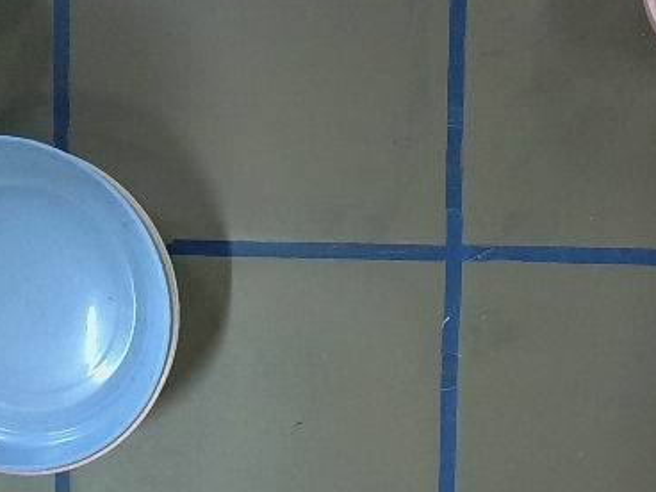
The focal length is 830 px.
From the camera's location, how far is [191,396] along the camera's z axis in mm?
531

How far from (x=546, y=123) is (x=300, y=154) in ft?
0.50

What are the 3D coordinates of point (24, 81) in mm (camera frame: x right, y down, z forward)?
(-190, -103, 531)

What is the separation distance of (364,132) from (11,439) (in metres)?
0.29

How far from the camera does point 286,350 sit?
1.715 feet

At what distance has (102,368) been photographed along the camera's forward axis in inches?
20.63

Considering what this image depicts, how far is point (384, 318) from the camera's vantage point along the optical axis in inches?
20.30

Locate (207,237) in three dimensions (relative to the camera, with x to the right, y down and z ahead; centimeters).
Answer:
(-7.5, -0.5, 52.4)

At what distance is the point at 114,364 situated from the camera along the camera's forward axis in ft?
1.71

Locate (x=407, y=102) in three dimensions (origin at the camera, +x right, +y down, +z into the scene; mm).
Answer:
(49, -88, 507)

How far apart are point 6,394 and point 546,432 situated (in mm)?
340

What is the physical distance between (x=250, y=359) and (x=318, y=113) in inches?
6.29

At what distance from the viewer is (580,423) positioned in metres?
0.51

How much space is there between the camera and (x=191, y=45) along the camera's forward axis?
0.52 m

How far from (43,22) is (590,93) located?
34.0 centimetres

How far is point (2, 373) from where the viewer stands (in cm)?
53.2

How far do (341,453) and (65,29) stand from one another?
0.32m

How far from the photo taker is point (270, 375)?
52.5 centimetres
